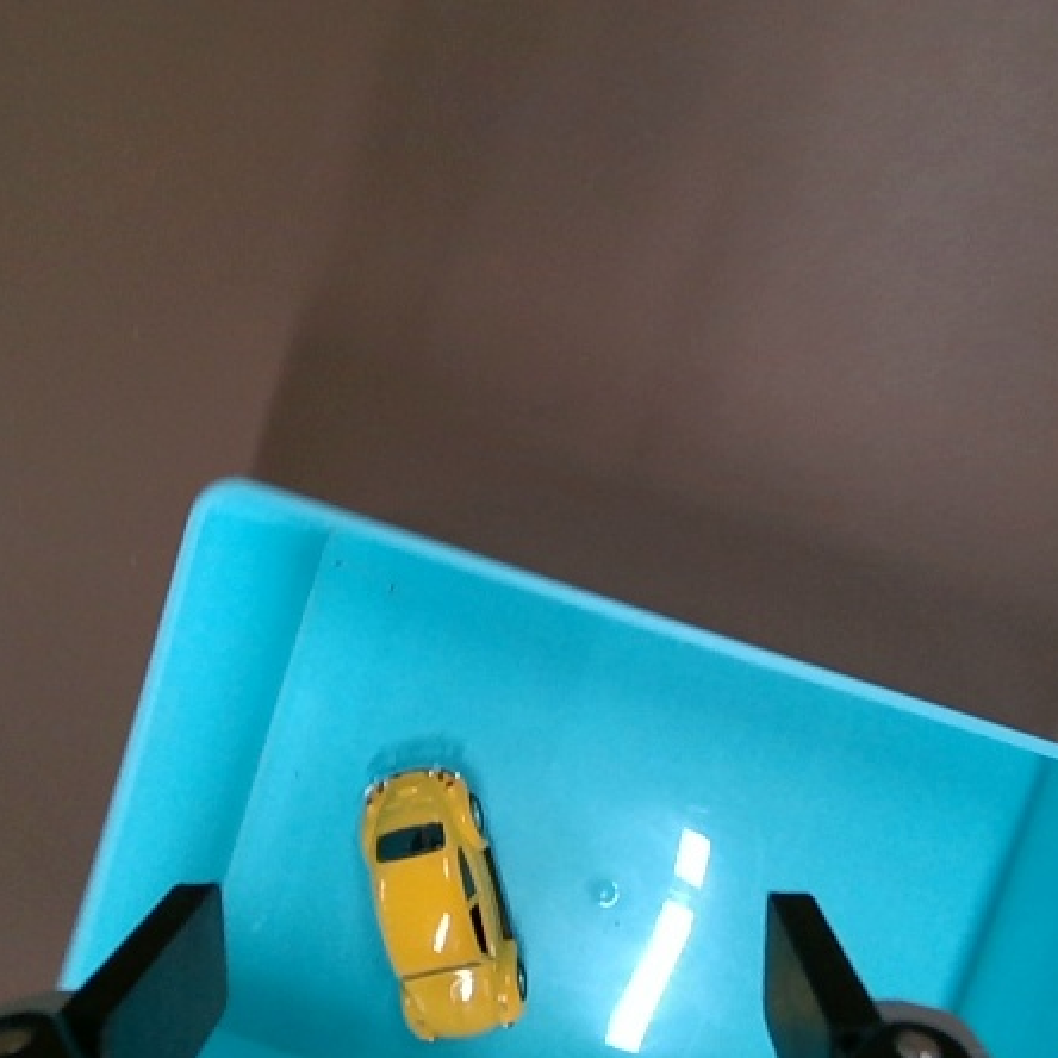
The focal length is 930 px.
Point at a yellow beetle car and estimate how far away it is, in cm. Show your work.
Position in the image: (444, 918)
Edge pixels: (404, 772), (475, 1034)
Size in pixels = sqrt((475 - 404)^2 + (1034 - 772)^2) = 271 px
Actual size ≈ 10.4 cm
Depth = focal length * actual size / size in pixels = 930 * 10.4 / 271 = 35.7 cm
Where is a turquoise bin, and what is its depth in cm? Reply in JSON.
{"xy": [1021, 882], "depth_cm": 34.8}
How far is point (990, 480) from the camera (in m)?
0.351
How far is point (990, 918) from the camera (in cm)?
35.7
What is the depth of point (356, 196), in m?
0.360
